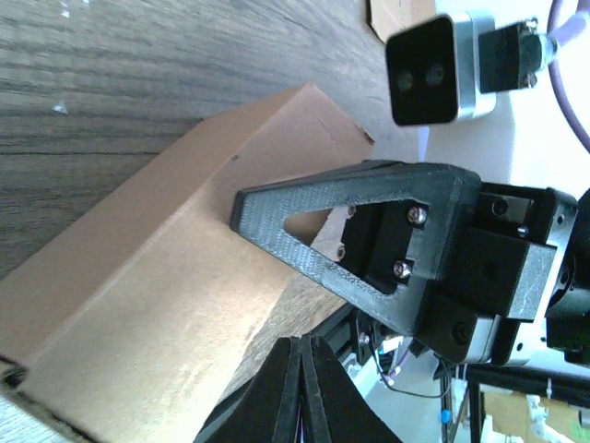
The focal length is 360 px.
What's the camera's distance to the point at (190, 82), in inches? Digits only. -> 9.4
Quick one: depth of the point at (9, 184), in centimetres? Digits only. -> 15.6
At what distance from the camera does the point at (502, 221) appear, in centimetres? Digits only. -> 13.0
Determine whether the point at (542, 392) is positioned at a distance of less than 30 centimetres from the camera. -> nope
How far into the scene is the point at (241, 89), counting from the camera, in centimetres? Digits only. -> 28.3
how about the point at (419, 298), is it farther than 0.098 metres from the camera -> yep
